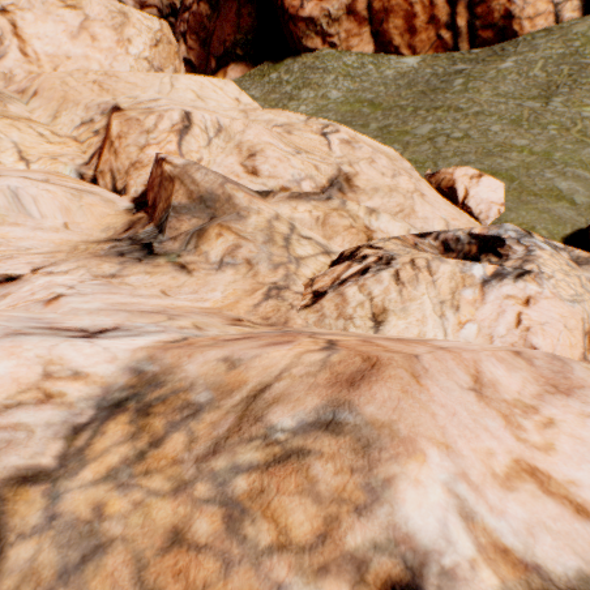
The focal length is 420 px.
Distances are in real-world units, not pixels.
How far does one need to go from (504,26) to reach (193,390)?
1554 inches

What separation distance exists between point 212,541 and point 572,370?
3.46m

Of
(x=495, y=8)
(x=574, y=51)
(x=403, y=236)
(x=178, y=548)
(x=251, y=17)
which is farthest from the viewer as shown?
(x=251, y=17)

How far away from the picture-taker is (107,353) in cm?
379

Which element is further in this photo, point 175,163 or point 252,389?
point 175,163

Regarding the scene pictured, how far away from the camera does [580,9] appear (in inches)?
1286

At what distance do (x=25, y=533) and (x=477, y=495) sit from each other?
2.66m

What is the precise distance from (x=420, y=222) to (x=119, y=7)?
26669 millimetres

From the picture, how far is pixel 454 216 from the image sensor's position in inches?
590

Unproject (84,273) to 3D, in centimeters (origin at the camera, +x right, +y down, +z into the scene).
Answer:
(-440, -43, 863)

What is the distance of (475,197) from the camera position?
16127 millimetres

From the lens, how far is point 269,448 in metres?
2.49

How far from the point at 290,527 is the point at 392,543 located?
0.50m

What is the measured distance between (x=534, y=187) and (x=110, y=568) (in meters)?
18.9

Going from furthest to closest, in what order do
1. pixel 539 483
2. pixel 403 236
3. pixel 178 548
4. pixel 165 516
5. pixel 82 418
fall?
pixel 403 236 → pixel 82 418 → pixel 539 483 → pixel 165 516 → pixel 178 548

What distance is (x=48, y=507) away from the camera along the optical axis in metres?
2.57

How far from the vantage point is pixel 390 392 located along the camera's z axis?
2659mm

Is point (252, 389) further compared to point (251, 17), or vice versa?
point (251, 17)

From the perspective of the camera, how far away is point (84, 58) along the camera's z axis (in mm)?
27440

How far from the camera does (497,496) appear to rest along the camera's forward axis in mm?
2250

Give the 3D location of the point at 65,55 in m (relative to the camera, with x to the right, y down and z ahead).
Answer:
(-14.69, -15.25, 27.18)

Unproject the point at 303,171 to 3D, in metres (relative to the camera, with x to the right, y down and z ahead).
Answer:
(0.28, -4.22, 14.67)

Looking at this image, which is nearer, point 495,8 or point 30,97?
point 30,97
